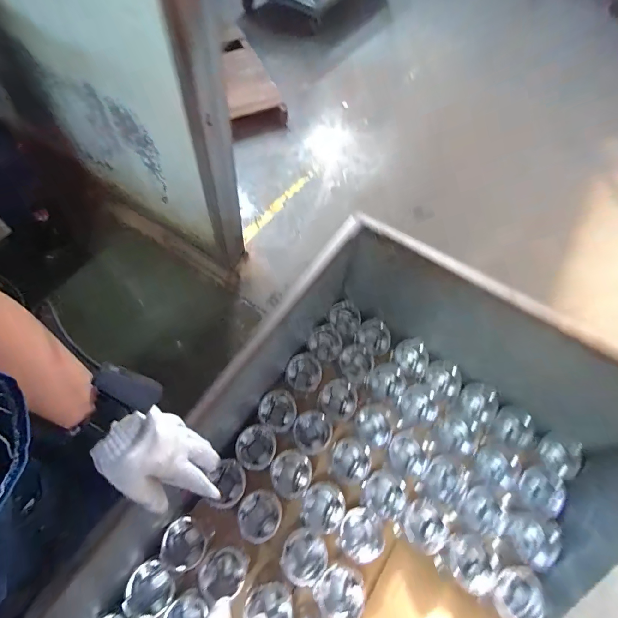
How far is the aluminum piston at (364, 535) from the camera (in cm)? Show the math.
Edges: (361, 506), (361, 565)
Real size: about 12.8 cm
Apparent size = 565 - 506 = 59 px
Focal length: about 340 px
Depth = focal length * real size / apparent size = 340 * 12.8 / 59 = 73.8 cm
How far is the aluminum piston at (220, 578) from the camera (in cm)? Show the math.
Edges: (230, 546), (230, 598)
Real size: about 10.7 cm
Apparent size = 598 - 546 = 52 px
Depth = focal length * real size / apparent size = 340 * 10.7 / 52 = 70.0 cm
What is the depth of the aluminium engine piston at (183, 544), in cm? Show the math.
Edges: (183, 516), (183, 572)
Real size: about 12.0 cm
Apparent size = 572 - 516 = 56 px
Depth = focal length * real size / apparent size = 340 * 12.0 / 56 = 72.9 cm
